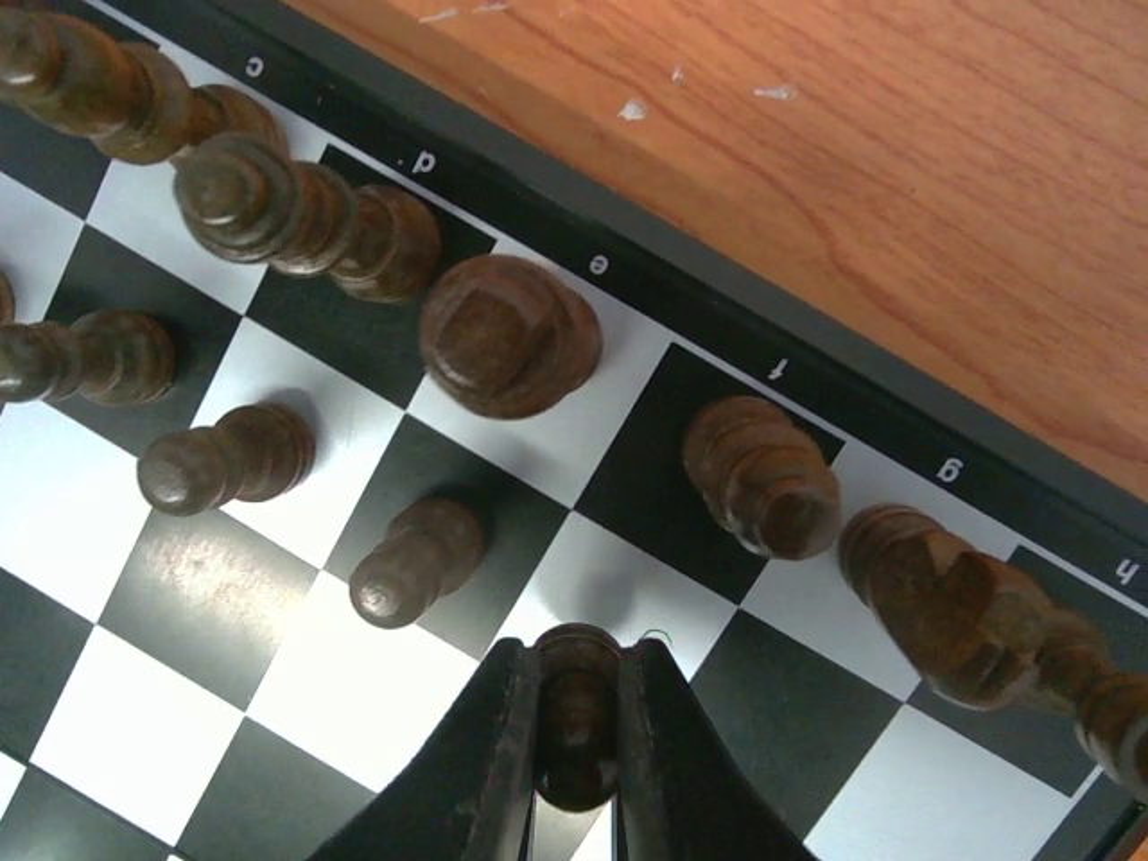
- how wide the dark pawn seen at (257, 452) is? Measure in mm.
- 11 millimeters
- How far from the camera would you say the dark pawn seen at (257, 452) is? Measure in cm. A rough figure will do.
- 10 centimeters
